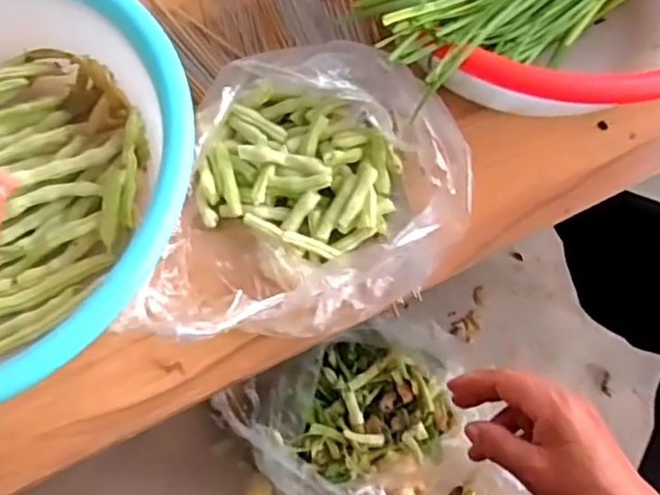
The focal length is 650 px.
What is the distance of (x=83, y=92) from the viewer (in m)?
0.554

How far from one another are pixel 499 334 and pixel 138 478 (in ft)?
1.506

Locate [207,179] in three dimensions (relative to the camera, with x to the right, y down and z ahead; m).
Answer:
(-0.103, -0.058, 0.538)

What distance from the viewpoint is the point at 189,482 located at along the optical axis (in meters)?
0.745

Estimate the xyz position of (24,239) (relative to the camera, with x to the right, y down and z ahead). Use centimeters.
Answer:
(-24.9, -0.7, 52.3)

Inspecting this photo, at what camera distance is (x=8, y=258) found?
51.7cm

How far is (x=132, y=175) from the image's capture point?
0.519 meters

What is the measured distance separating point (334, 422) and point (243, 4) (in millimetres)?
445

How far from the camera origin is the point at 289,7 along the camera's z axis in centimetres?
62.1

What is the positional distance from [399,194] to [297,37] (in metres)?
0.186

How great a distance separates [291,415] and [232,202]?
0.271m

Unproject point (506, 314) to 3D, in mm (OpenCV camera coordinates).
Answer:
(221, 82, 845)

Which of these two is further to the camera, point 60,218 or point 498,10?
point 60,218

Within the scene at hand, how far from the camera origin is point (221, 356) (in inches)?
20.24

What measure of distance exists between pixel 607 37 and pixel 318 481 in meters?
0.537

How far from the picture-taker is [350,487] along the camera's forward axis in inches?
27.23

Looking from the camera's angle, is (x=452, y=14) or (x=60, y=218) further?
(x=60, y=218)

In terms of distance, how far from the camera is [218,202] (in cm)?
53.9

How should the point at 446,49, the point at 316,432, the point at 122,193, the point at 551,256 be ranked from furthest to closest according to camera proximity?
the point at 551,256, the point at 316,432, the point at 122,193, the point at 446,49

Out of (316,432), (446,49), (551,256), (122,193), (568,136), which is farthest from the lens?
(551,256)

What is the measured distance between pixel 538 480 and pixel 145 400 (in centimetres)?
28.2

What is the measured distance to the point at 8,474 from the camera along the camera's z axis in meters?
0.478

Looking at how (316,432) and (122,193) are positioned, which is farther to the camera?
(316,432)
